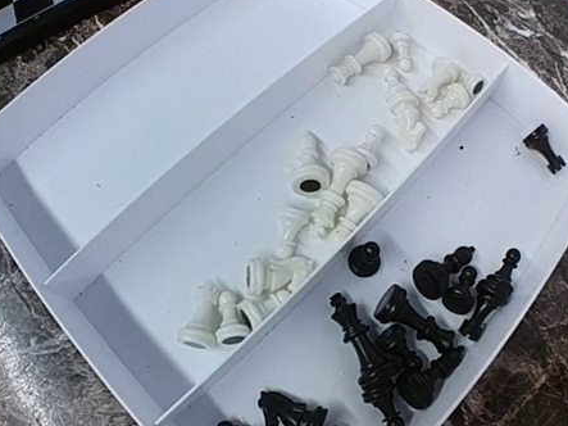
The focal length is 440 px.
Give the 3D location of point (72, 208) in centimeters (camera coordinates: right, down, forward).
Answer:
(-11.5, -0.4, 22.0)

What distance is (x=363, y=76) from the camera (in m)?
0.253

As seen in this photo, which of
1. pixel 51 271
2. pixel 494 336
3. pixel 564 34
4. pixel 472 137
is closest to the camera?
pixel 494 336

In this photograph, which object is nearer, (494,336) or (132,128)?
(494,336)

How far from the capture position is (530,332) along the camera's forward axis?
200 millimetres

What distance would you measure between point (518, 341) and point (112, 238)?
0.688 feet

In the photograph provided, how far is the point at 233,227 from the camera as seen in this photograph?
0.711 ft

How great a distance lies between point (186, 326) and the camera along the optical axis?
18.7 centimetres

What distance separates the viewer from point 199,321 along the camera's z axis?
191 millimetres

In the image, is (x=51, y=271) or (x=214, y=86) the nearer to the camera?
(x=51, y=271)

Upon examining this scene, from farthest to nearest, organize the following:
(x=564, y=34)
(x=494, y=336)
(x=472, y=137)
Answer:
(x=564, y=34)
(x=472, y=137)
(x=494, y=336)

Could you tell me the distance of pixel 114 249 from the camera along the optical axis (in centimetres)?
20.3

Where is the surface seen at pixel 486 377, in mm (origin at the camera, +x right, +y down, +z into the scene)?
(102, 79, 192)

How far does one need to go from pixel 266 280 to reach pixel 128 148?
4.33 inches

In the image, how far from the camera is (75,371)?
190 mm

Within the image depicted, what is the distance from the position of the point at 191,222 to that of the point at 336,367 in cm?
10.0

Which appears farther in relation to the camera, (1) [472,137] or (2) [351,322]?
(1) [472,137]

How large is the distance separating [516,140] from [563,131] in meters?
0.031

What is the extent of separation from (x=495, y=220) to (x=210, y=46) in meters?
0.197

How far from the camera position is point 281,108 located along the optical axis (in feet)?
0.783

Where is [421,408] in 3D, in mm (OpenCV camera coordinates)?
(63, 85, 176)

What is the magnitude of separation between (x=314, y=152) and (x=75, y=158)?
5.35 inches

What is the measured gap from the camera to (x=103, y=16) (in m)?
0.280
